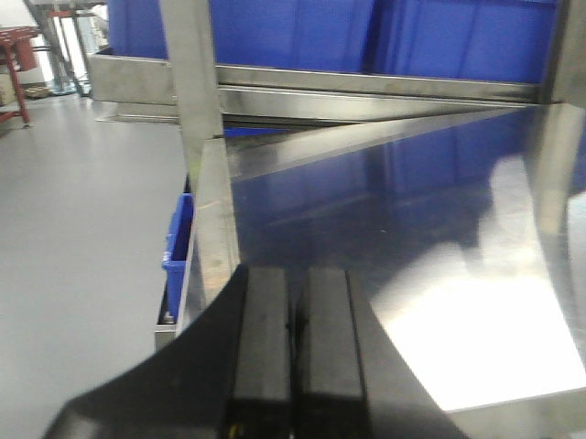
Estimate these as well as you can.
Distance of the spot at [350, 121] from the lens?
approximately 71.7cm

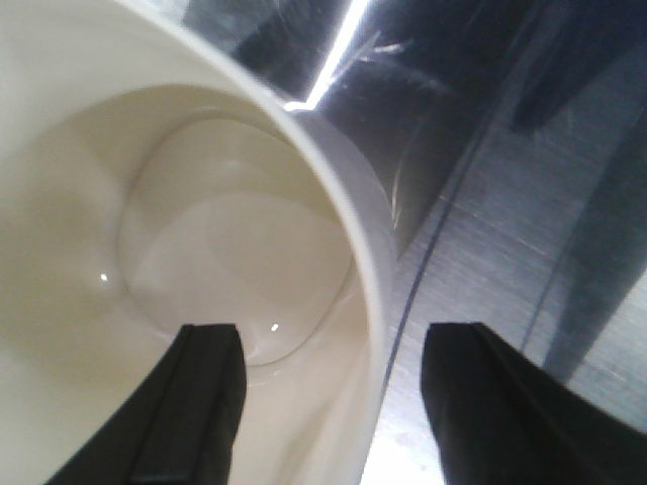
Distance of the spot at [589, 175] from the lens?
approximately 15.9cm

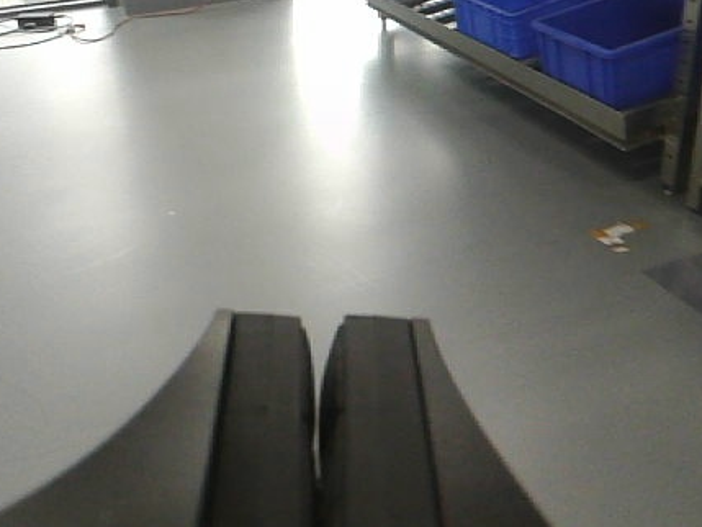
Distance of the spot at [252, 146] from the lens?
approximately 241.4cm

